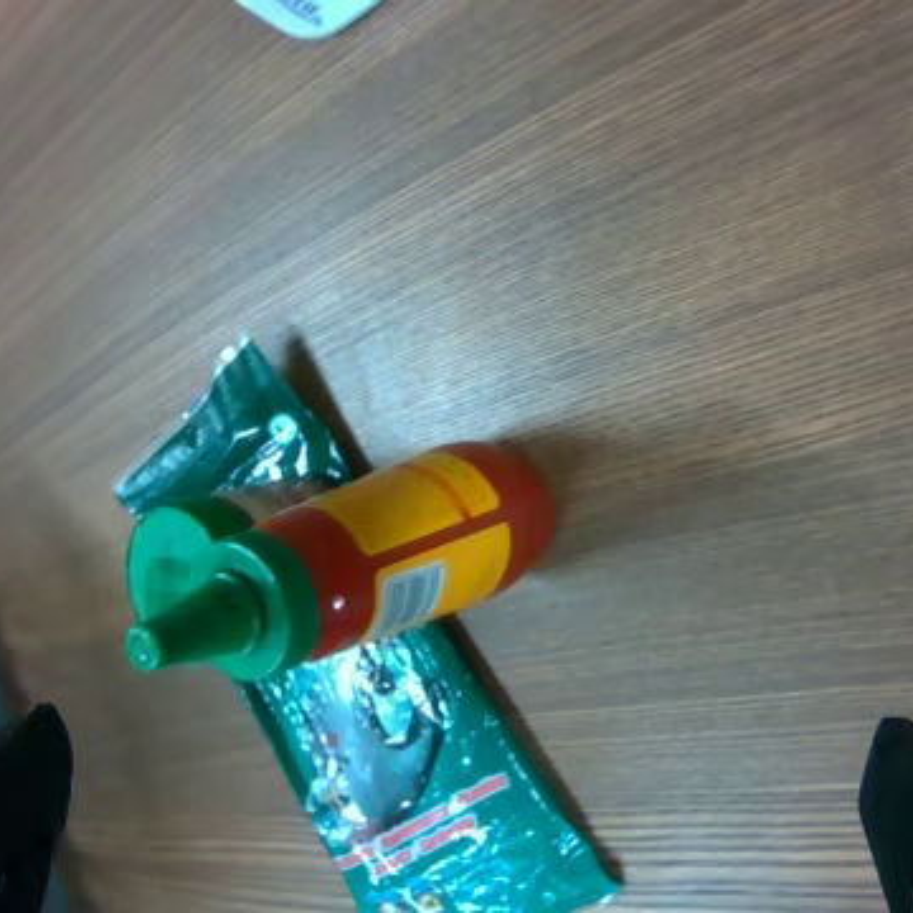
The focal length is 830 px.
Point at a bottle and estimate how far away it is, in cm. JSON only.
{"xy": [262, 592], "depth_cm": 21.6}
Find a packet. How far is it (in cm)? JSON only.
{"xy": [450, 835], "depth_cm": 36.9}
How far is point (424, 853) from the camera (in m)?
0.375
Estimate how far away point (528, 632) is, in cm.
35.4
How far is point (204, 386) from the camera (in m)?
0.437
